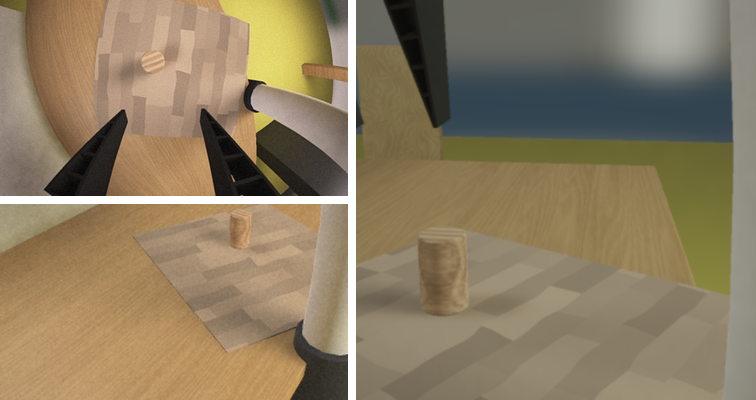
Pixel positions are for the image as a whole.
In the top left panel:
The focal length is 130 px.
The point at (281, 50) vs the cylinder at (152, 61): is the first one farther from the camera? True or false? true
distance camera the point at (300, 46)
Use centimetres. 99.7 cm
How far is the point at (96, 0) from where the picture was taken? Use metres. 0.202 m
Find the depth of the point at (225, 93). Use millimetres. 292 mm
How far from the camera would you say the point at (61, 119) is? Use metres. 0.253 m
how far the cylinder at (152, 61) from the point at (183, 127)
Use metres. 0.174 m
